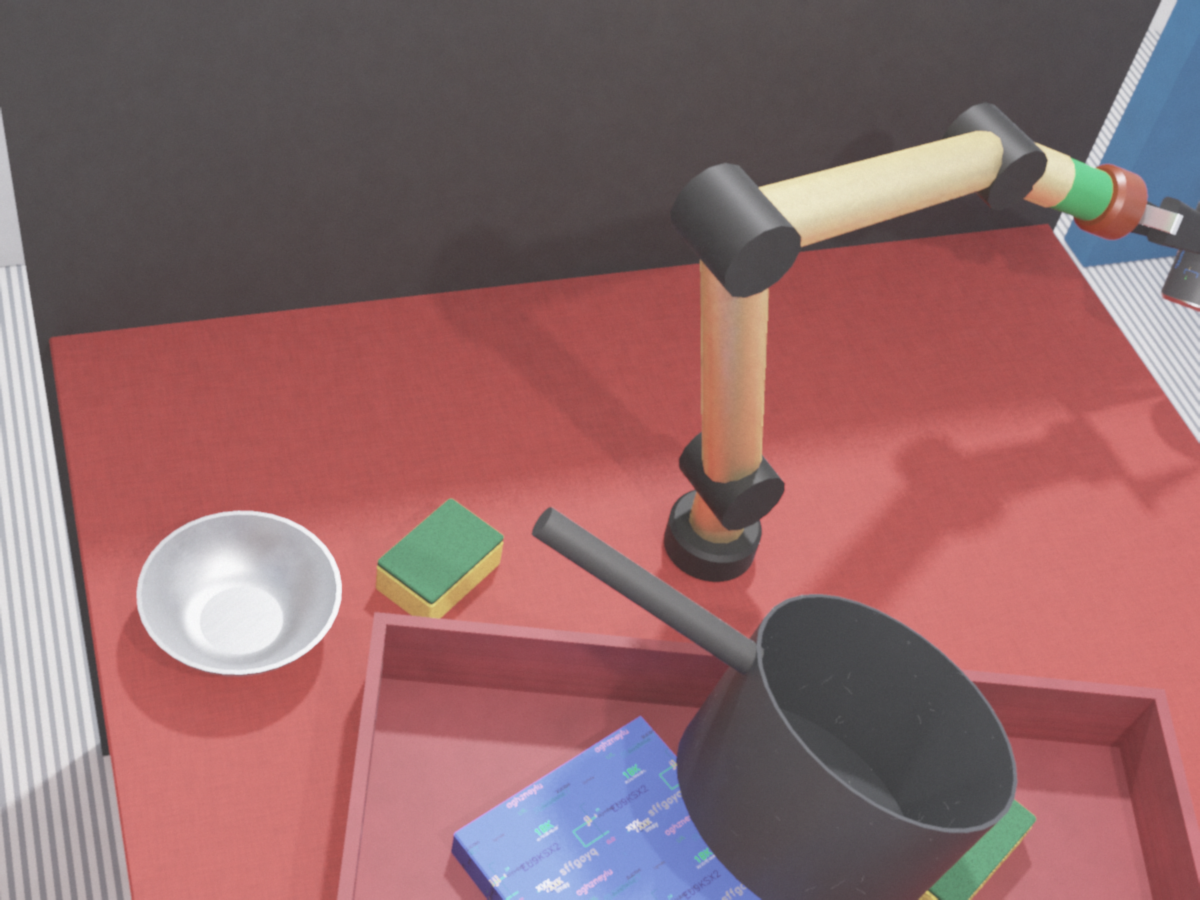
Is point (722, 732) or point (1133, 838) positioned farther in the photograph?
point (1133, 838)

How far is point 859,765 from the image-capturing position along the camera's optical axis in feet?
3.979

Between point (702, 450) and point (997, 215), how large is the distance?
0.580 m

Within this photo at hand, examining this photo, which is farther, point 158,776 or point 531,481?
point 531,481

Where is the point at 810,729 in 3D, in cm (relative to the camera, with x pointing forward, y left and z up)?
(121.8, -15.5, -20.6)

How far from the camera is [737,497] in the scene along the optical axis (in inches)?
49.96

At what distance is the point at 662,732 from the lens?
49.26 inches

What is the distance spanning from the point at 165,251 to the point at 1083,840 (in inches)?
34.50

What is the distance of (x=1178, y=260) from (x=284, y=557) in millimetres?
830

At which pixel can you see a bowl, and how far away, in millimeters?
[239, 593], 1276 millimeters

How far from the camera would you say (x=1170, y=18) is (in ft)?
8.204

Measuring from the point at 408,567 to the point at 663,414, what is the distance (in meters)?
0.308

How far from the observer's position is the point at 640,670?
1.232 meters

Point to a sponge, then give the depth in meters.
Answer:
[439, 561], 1.283 meters

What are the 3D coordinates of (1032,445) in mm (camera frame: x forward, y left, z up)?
(1513, -396, 4)

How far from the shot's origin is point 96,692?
184.5 centimetres

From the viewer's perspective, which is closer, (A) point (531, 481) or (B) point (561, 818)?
(B) point (561, 818)

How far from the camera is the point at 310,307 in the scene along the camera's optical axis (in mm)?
1492

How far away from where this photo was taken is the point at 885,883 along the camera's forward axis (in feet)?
3.430
